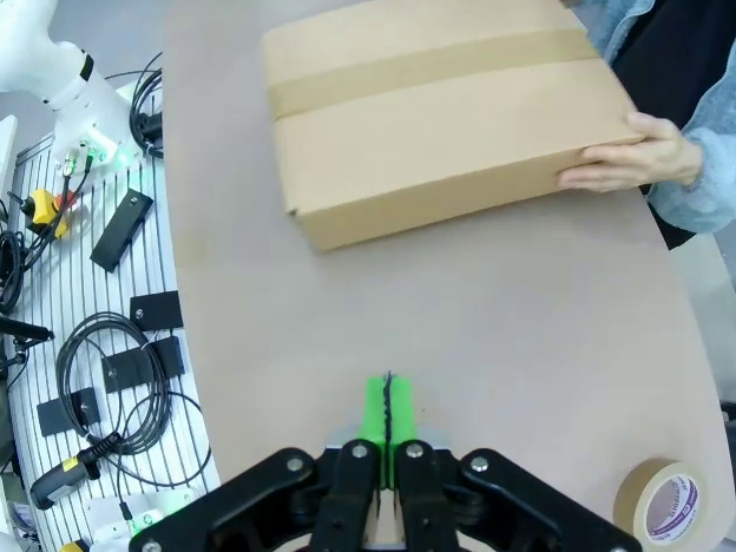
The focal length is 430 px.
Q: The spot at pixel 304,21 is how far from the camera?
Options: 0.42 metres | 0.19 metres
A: 0.42 metres
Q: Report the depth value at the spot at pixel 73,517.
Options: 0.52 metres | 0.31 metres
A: 0.52 metres
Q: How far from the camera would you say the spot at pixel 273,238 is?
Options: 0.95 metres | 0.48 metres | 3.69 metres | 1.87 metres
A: 0.48 metres
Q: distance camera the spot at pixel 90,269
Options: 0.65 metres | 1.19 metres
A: 0.65 metres
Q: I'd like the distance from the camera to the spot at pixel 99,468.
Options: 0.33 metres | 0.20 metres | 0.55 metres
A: 0.55 metres
